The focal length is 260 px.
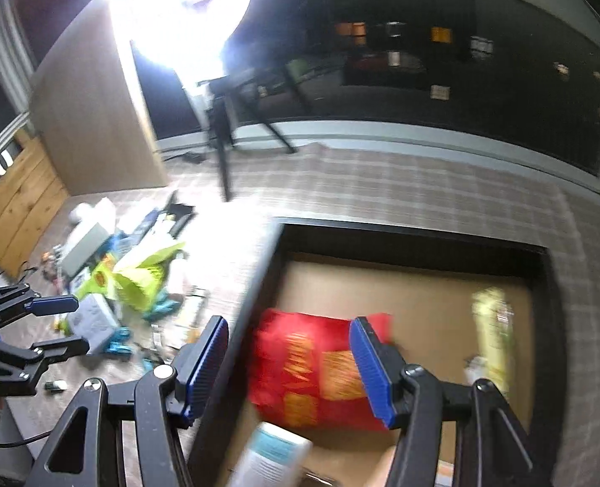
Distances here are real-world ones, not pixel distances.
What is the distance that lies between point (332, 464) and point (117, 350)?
0.28 meters

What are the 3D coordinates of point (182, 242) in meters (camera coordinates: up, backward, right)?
(0.002, -0.325, -0.158)

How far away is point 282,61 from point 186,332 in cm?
44.6

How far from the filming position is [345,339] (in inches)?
7.60

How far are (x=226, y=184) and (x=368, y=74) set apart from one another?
298mm

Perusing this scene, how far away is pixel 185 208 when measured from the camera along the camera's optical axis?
384 mm

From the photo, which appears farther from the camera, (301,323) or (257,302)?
(257,302)

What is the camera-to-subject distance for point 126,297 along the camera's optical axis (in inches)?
10.46

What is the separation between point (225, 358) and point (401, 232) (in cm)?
19.9

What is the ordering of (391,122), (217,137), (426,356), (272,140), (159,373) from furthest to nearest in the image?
(272,140) > (391,122) > (217,137) > (426,356) > (159,373)

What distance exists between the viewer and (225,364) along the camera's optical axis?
0.19 metres

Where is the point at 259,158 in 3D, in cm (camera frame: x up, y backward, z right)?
(15.5, -44.8, -7.1)

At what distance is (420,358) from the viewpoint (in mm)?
204

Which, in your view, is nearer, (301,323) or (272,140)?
(301,323)

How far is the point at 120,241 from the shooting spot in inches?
14.05

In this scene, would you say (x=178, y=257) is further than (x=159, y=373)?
Yes

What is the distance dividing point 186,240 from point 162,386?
0.32m

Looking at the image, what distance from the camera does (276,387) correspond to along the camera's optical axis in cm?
18.2

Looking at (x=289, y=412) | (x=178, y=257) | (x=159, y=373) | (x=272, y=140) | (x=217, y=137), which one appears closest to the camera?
(x=159, y=373)

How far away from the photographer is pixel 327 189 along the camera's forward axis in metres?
0.36

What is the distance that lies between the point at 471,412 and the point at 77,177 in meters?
0.90

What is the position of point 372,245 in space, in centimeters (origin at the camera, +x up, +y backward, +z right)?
(-0.2, -26.1, 7.5)

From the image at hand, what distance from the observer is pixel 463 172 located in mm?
341
